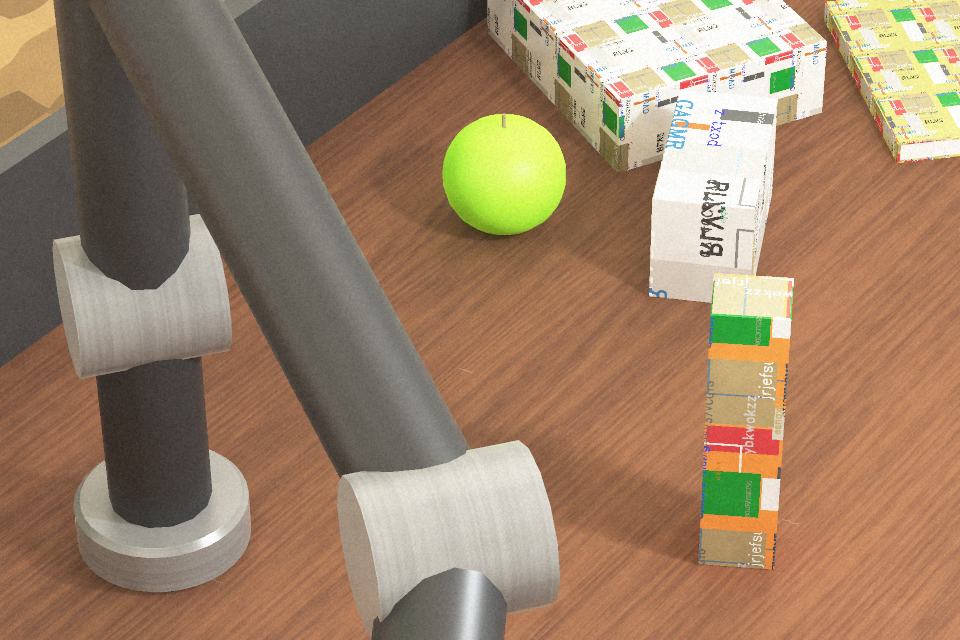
So how far away from us is the box at 744,419 in this picture? Tell me briefly. -> Looks like 174 cm.
Q: distance between the spot at 755,169 and the box at 744,419? Tell me briefly. -> Best guess: 30 cm.
How far off is the spot at 239,492 from the spot at 796,103? Tell me briefly. -> Roughly 57 cm.
Can you tell how far the spot at 755,169 is from the camera? Tell me briefly. -> Looks like 199 cm.
